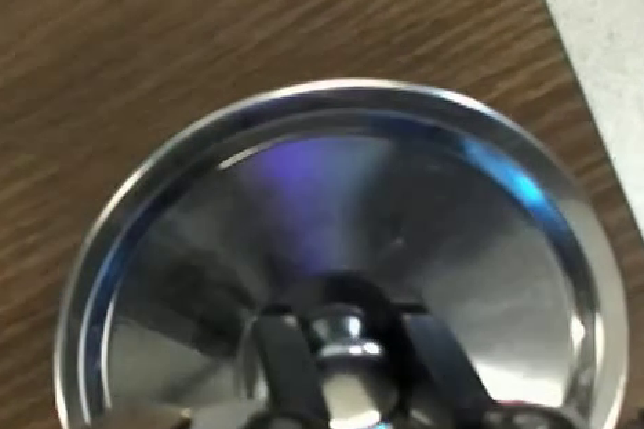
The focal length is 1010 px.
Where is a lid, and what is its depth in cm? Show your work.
Pixel: (366, 177)
Edge pixels: (81, 255), (613, 257)
Span in the image = √((613 − 81)² + (257 − 255)²) = 532 px
Real span ≈ 9.6 cm
Depth = focal length × real span ÷ span in the image = 1010 × 9.6 ÷ 532 = 18.2 cm
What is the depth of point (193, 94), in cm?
19.4
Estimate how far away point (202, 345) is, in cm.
18.0
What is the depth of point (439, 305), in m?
0.179
